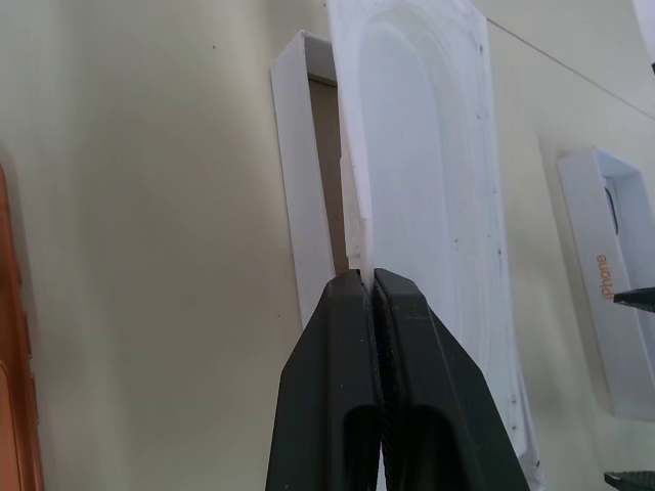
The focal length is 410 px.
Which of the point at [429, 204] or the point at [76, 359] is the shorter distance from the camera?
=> The point at [76, 359].
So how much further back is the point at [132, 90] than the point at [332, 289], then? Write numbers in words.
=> Five centimetres.
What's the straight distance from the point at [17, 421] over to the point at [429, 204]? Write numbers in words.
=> Fourteen centimetres.
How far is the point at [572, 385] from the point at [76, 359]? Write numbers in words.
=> Twenty-seven centimetres.
